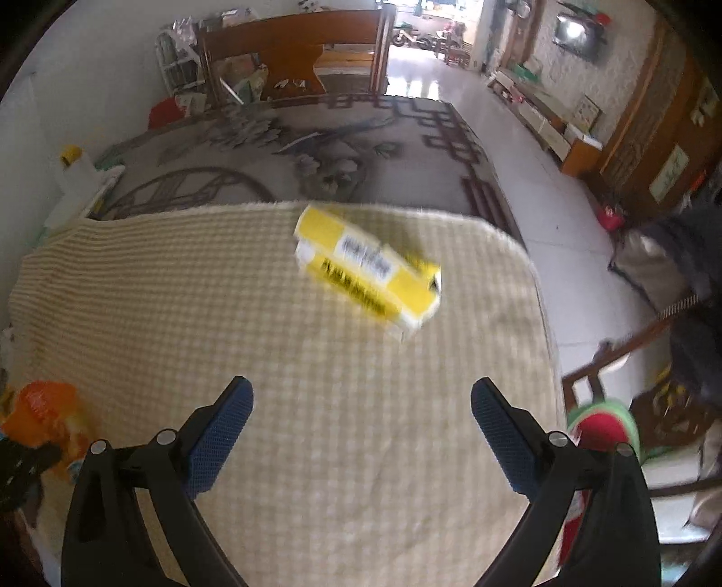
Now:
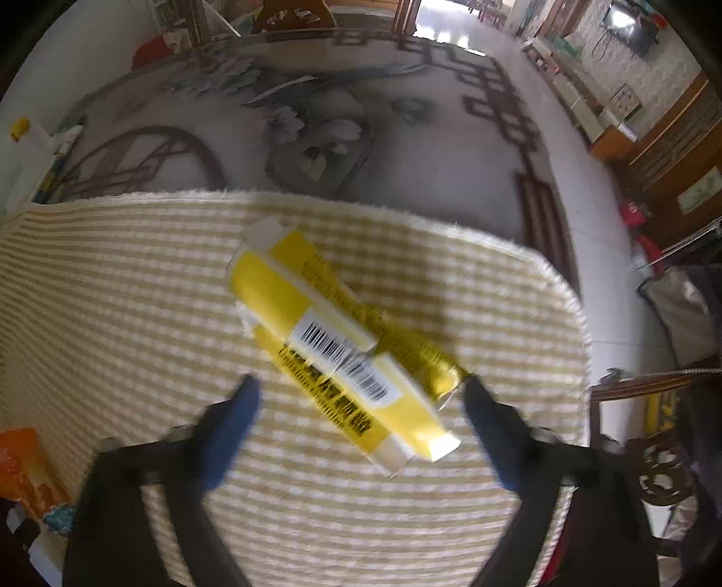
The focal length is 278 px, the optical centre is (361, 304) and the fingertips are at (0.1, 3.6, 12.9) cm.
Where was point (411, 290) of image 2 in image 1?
[399, 244]
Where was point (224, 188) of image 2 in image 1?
[274, 200]
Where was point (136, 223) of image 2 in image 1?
[206, 224]
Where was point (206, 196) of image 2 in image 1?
[262, 206]
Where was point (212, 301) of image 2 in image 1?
[274, 261]
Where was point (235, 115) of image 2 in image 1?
[269, 160]
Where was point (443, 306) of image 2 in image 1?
[421, 251]
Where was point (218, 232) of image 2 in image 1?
[274, 224]
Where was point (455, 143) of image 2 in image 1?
[419, 166]
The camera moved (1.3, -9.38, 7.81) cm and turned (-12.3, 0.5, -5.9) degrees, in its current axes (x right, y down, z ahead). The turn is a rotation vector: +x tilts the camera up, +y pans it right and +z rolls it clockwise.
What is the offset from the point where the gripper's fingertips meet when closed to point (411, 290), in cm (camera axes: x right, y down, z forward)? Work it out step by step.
Same point in image 1: (399, 244)
Lens distortion: small
Without the rotation = (399, 244) rotated by (12.3, -0.5, 5.9) degrees = (409, 182)
Parallax in y = 182 − 290 = -108 px
Pixels from centre = 182 − 304 = -122 px
Depth = (focal length × move down − pixels from centre × move ahead) ÷ parallax = (278 × (-9.38) − (-122) × 7.81) ÷ (-108) = (-2607.64 − (-952.82)) ÷ (-108) = -1654.82 ÷ (-108) = 15.3 cm
Right of the camera = (x − centre x) × depth ÷ focal length = (411 − 361) × 15.3 ÷ 278 = 2.8 cm
Down from the camera = (y − centre y) × depth ÷ focal length = (290 − 304) × 15.3 ÷ 278 = -0.8 cm
From the fingertips = (right, down, depth) − fingertips = (2.8, -0.8, 15.3) − (0.1, 3.6, 12.9) = (2.7, -4.4, 2.4) cm
Between the fingers? no
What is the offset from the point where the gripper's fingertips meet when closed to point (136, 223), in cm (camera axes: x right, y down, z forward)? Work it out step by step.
Same point in image 1: (206, 224)
Lens distortion: significant, but it mostly cancels in the depth
Without the rotation = (206, 224) rotated by (12.3, -0.5, 5.9) degrees = (200, 135)
Parallax in y = 135 − 223 = -88 px
Pixels from centre = 135 − 304 = -169 px
Depth = (focal length × move down − pixels from centre × move ahead) ÷ parallax = (278 × (-9.38) − (-169) × 7.81) ÷ (-88) = (-2607.64 − (-1319.89)) ÷ (-88) = -1287.75 ÷ (-88) = 14.6 cm
Right of the camera ≈ -16.3 cm
Down from the camera ≈ -5.9 cm
From the fingertips = (right, down, depth) − fingertips = (-16.3, -5.9, 14.6) − (0.1, 3.6, 12.9) = (-16.4, -9.5, 1.7) cm
Between the fingers? no
